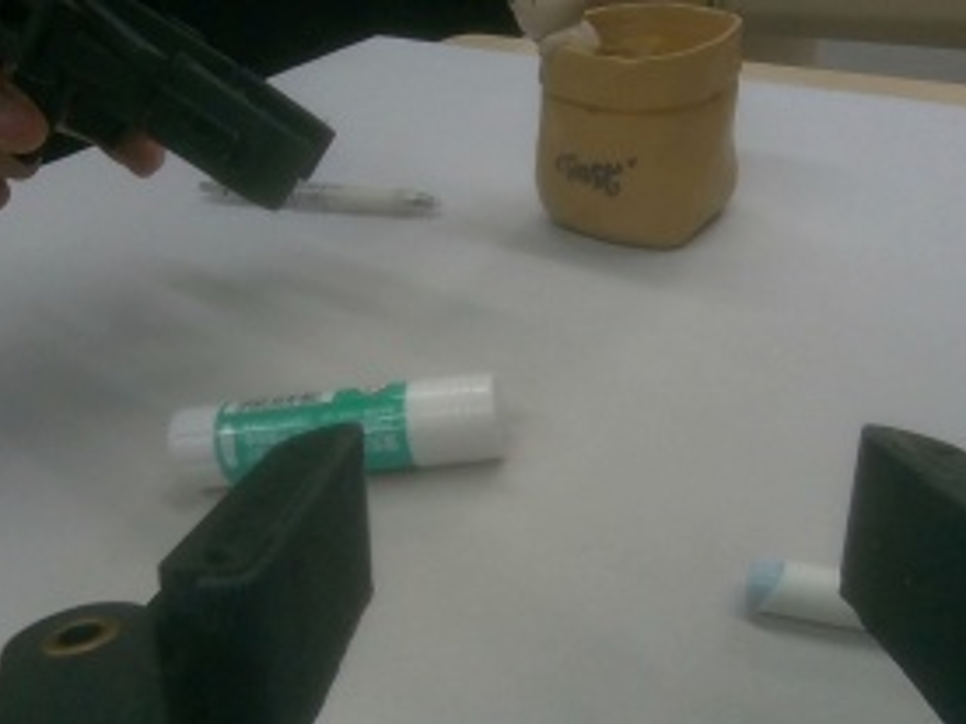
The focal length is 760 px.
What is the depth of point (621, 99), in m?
0.279
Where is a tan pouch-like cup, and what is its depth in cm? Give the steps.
Position in the image: (635, 166)
Endpoints: (541, 122), (734, 128)
Span in pixels = √((734 - 541)² + (128 - 122)²) = 193 px
Actual span ≈ 7.6 cm
Depth = focal length × actual span / span in pixels = 760 × 7.6 / 193 = 29.9 cm
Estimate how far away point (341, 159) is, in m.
0.439
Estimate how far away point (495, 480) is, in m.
0.225
